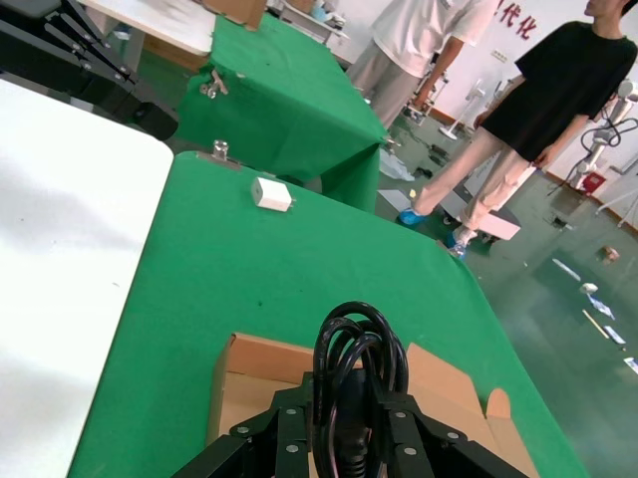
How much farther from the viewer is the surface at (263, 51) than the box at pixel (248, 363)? 0.97 m
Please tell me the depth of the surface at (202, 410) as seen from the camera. 0.33 m
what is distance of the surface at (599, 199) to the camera 6.26 m
